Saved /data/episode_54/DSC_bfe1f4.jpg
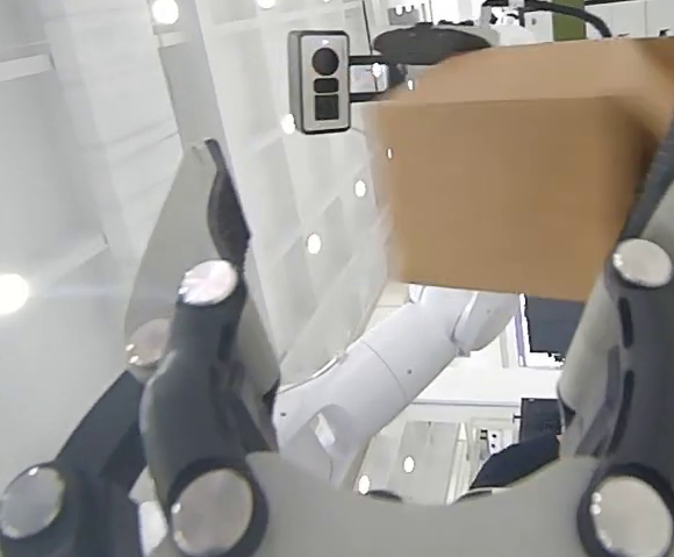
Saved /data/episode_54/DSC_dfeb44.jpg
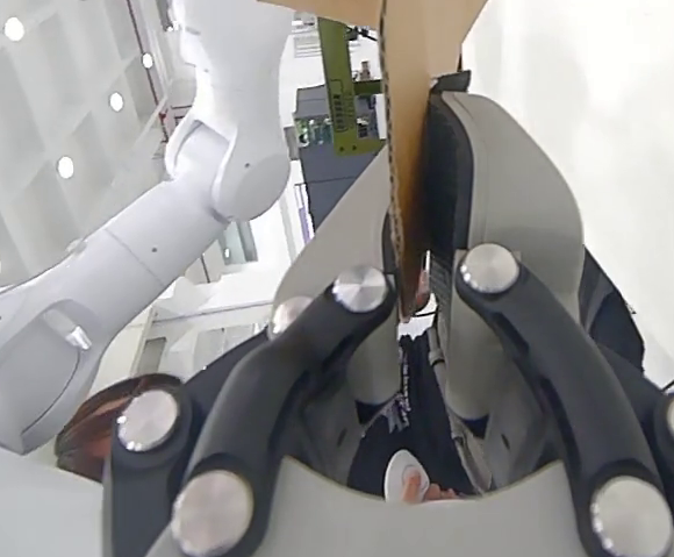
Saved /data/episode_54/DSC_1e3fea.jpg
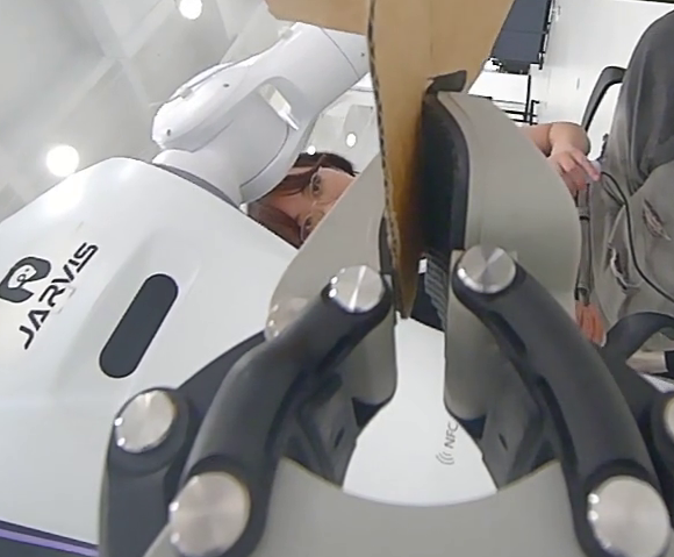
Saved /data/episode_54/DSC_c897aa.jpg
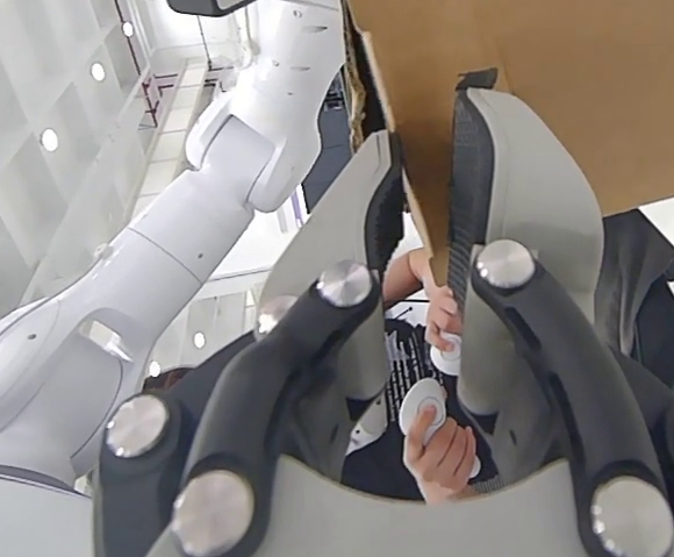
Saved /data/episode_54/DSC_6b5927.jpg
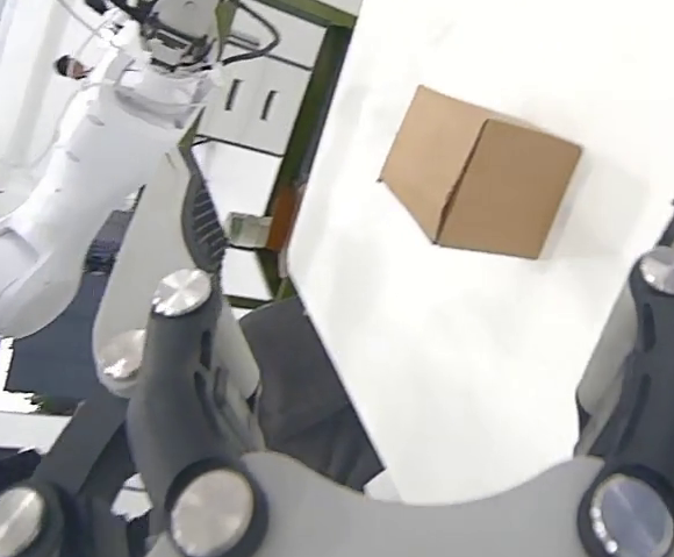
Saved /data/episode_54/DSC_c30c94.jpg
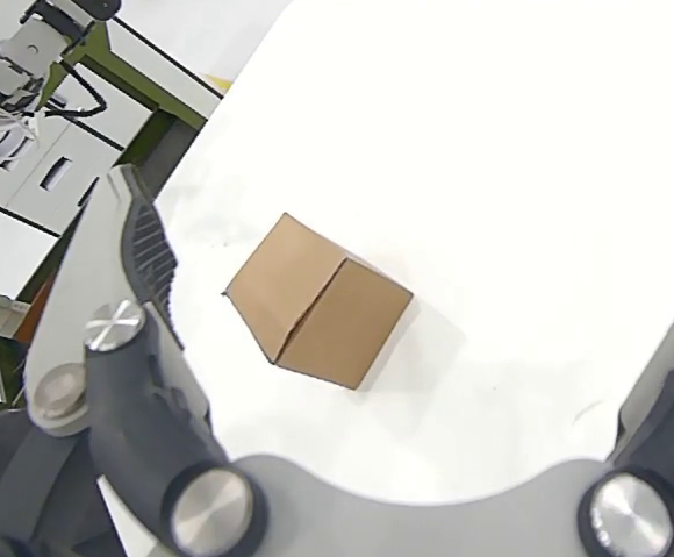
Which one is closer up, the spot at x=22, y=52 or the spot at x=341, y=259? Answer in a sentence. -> When the spot at x=22, y=52 and the spot at x=341, y=259 are compared by distance to the camera, the closer is the spot at x=341, y=259.
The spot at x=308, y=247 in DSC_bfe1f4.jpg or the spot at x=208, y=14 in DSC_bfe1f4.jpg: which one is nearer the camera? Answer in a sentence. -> Between the spot at x=308, y=247 in DSC_bfe1f4.jpg and the spot at x=208, y=14 in DSC_bfe1f4.jpg, the one more in the foreground is the spot at x=208, y=14 in DSC_bfe1f4.jpg.
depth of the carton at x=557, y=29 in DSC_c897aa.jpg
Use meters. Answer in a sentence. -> The carton at x=557, y=29 in DSC_c897aa.jpg has a depth from the camera of 0.12 m.
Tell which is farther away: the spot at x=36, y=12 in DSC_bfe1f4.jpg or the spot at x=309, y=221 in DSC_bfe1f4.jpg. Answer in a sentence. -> Comparing how far the spot at x=36, y=12 in DSC_bfe1f4.jpg and the spot at x=309, y=221 in DSC_bfe1f4.jpg are from the camera, the farther is the spot at x=309, y=221 in DSC_bfe1f4.jpg.
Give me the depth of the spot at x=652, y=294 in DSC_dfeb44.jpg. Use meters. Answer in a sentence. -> Measured from the camera, the spot at x=652, y=294 in DSC_dfeb44.jpg is 0.33 m away.
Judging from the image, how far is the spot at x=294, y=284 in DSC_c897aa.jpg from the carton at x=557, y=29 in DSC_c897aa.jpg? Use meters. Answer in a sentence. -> From the spot at x=294, y=284 in DSC_c897aa.jpg to the carton at x=557, y=29 in DSC_c897aa.jpg it is 0.08 m.
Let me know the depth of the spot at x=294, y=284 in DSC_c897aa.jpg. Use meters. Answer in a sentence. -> The spot at x=294, y=284 in DSC_c897aa.jpg has a depth from the camera of 0.10 m.
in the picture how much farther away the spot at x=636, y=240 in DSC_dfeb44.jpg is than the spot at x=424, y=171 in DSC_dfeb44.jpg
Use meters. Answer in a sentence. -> Along the viewing axis, the spot at x=636, y=240 in DSC_dfeb44.jpg lies beyond the spot at x=424, y=171 in DSC_dfeb44.jpg by 0.22 m.
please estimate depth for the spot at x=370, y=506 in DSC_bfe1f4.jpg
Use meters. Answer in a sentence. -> The depth at the spot at x=370, y=506 in DSC_bfe1f4.jpg is 0.07 m.
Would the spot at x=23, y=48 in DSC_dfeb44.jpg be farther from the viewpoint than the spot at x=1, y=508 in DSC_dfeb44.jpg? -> yes
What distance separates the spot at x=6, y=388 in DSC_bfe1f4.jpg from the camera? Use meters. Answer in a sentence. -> The estimated depth of the spot at x=6, y=388 in DSC_bfe1f4.jpg from the camera is 4.52 m.
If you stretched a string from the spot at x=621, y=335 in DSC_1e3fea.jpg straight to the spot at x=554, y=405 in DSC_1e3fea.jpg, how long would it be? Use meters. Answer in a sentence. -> The spot at x=621, y=335 in DSC_1e3fea.jpg and the spot at x=554, y=405 in DSC_1e3fea.jpg are 0.75 m apart.
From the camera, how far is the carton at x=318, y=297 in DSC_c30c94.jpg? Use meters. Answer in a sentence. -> Seen from the camera, the carton at x=318, y=297 in DSC_c30c94.jpg lies at a depth of 0.38 m.
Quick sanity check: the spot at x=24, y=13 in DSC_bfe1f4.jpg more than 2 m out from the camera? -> yes
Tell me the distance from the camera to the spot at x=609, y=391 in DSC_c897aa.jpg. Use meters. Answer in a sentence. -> The distance from the camera to the spot at x=609, y=391 in DSC_c897aa.jpg is 0.07 m.
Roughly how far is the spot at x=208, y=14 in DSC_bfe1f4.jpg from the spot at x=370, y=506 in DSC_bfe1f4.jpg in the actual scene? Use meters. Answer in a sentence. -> The distance of the spot at x=208, y=14 in DSC_bfe1f4.jpg from the spot at x=370, y=506 in DSC_bfe1f4.jpg is about 5.80 m.
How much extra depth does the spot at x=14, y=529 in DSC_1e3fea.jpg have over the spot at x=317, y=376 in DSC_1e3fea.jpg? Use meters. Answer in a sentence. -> The difference in camera distance, the spot at x=14, y=529 in DSC_1e3fea.jpg minus the spot at x=317, y=376 in DSC_1e3fea.jpg, is 0.31 m.
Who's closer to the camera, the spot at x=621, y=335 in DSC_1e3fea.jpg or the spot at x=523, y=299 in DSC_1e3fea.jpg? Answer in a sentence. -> Of the two, the spot at x=621, y=335 in DSC_1e3fea.jpg and the spot at x=523, y=299 in DSC_1e3fea.jpg, the one nearest the camera is the spot at x=523, y=299 in DSC_1e3fea.jpg.
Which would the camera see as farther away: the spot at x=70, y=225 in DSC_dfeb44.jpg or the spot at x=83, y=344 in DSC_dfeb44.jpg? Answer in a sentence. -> Of the spot at x=70, y=225 in DSC_dfeb44.jpg and the spot at x=83, y=344 in DSC_dfeb44.jpg, the more distant from the viewpoint is the spot at x=70, y=225 in DSC_dfeb44.jpg.
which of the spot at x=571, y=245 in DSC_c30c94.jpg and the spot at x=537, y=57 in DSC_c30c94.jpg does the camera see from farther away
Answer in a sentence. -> For the spot at x=571, y=245 in DSC_c30c94.jpg versus the spot at x=537, y=57 in DSC_c30c94.jpg, the deeper object is the spot at x=537, y=57 in DSC_c30c94.jpg.
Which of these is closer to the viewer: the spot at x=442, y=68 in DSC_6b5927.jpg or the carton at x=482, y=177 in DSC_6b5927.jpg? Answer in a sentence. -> Comparing the spot at x=442, y=68 in DSC_6b5927.jpg with the carton at x=482, y=177 in DSC_6b5927.jpg, the nearer to the camera is the carton at x=482, y=177 in DSC_6b5927.jpg.
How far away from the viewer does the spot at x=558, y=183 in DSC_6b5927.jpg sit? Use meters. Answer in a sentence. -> The estimated depth of the spot at x=558, y=183 in DSC_6b5927.jpg from the camera is 0.33 m.
